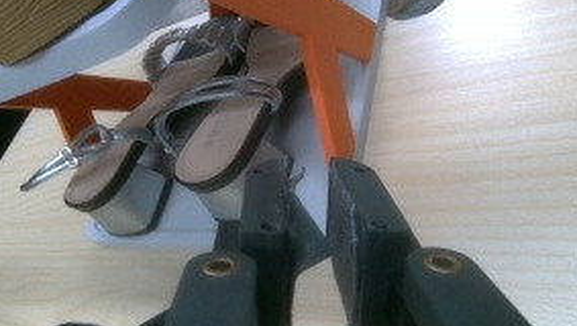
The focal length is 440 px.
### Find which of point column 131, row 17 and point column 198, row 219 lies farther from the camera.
Point column 198, row 219

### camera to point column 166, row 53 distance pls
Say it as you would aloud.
Forty-two centimetres

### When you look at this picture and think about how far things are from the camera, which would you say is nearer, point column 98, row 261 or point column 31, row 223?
Point column 98, row 261

